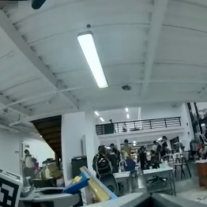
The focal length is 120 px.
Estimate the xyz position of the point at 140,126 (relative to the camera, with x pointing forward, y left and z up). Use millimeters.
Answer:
(5075, -1578, -1004)

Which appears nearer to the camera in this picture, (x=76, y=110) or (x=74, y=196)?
(x=74, y=196)

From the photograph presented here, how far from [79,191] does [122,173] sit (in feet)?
9.191

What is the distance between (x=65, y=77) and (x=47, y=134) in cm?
277.5

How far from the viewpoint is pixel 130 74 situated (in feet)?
8.509

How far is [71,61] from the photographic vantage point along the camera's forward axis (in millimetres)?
2331

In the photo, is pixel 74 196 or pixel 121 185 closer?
pixel 74 196

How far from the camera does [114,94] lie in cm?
337.4

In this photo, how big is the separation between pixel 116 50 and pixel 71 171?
130.05 inches

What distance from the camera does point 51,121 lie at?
418.5cm

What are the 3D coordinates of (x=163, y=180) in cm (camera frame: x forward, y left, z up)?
(234.9, -143.5, -197.4)

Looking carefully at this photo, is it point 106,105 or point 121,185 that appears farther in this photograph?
point 106,105

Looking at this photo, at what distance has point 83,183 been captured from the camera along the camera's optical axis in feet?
0.863

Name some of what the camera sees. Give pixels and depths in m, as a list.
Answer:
- squeegee [90,186]: 0.244 m

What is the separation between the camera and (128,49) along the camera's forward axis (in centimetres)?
202.2

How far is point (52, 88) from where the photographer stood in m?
2.746

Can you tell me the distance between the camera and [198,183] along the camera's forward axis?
2.008m

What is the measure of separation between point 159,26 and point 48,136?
15.505 ft
